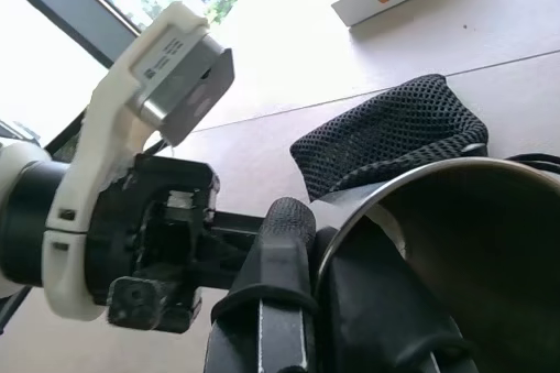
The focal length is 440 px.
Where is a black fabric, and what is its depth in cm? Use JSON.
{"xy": [413, 125], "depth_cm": 23.5}
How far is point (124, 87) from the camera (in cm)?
14.1
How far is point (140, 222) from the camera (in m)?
0.139
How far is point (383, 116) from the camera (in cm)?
25.2
